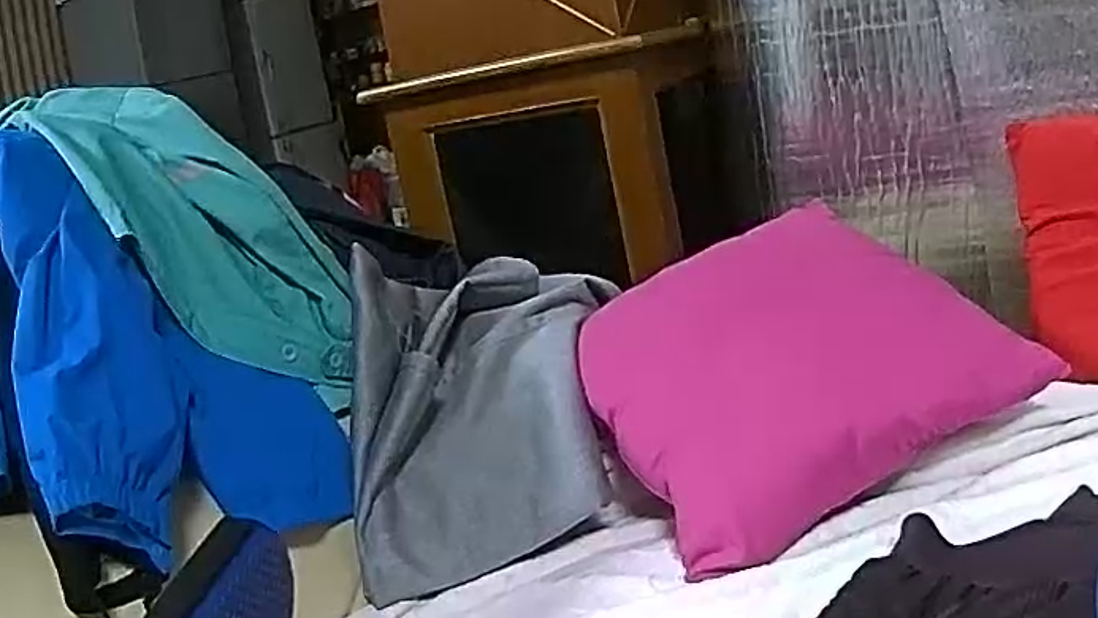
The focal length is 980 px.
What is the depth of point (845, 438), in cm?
84.8
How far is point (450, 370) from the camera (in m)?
1.045
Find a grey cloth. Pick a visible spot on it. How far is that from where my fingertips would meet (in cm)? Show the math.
Where the fingertips would meet: pixel (687, 504), depth ≈ 13.1 cm
Grey cloth: pixel (480, 460), depth ≈ 95.1 cm
Forward = object depth - fingertip depth = 95.1 - 13.1 = 82.0 cm
Right of the fingertips ≈ -20.9 cm
Down from the fingertips ≈ 17.6 cm
Total distance = sqrt(forward^2 + right^2 + down^2) = sqrt(82.0^2 + (-20.9)^2 + 17.6^2) = 86.4 cm
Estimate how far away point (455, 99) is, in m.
1.341
